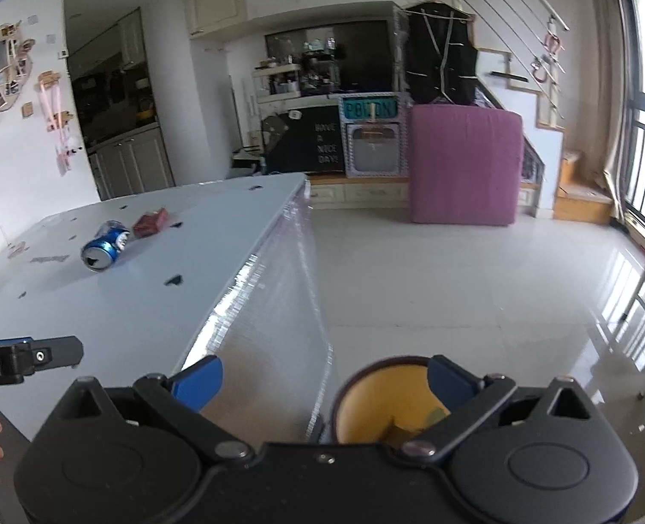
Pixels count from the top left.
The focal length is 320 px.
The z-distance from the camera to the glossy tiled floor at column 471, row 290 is 57 inches.
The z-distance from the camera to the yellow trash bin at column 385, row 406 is 23 inches.
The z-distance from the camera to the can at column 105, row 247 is 17 inches.
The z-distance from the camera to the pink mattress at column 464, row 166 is 70 inches.
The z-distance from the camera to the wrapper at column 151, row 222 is 22 inches.
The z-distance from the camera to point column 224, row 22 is 66 inches.
